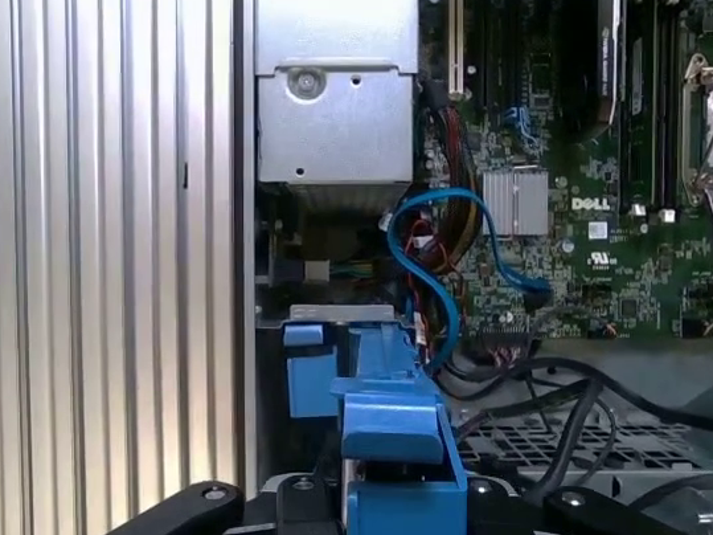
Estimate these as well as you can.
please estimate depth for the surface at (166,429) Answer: approximately 37.2 centimeters
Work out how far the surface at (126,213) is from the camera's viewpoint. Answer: approximately 37.4 centimeters
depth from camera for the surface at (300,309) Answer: approximately 22.2 centimeters
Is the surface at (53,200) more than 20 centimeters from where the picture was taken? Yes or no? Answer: yes
